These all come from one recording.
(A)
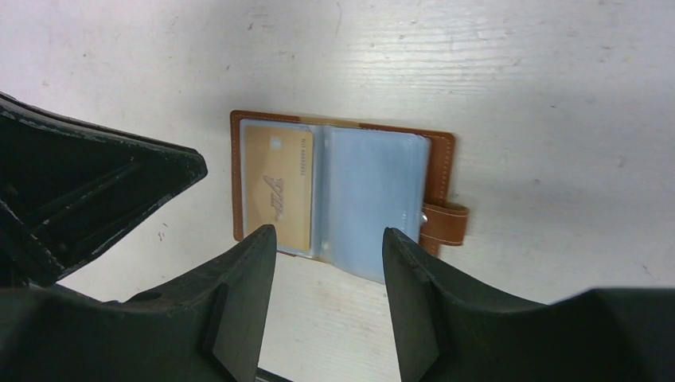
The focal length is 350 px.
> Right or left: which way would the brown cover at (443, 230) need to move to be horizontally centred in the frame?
Left.
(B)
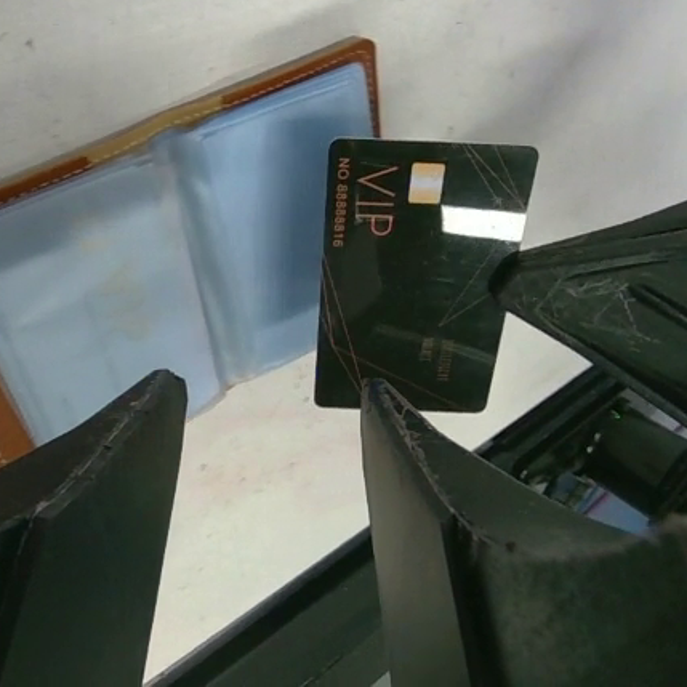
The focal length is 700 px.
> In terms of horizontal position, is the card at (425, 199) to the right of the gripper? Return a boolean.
True
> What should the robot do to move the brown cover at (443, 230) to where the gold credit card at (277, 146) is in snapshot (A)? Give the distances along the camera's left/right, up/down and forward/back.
Left 0.10 meters, up 0.05 meters, forward 0.03 meters.
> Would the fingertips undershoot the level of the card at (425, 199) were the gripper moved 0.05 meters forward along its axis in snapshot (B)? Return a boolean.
True
